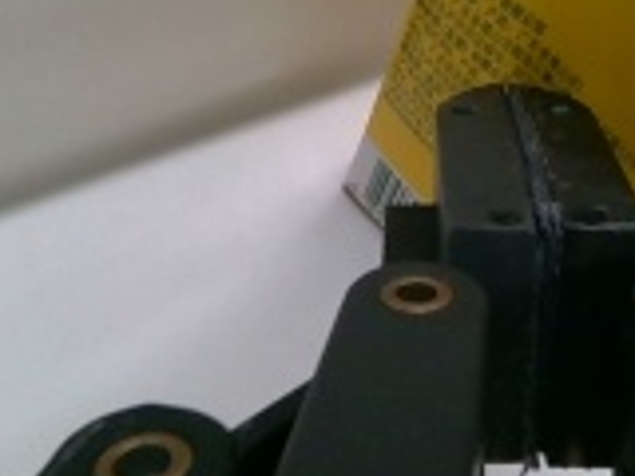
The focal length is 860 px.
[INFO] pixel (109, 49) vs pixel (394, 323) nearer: Pixel (394, 323)
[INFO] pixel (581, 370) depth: 8 centimetres
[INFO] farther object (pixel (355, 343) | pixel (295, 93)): Pixel (295, 93)
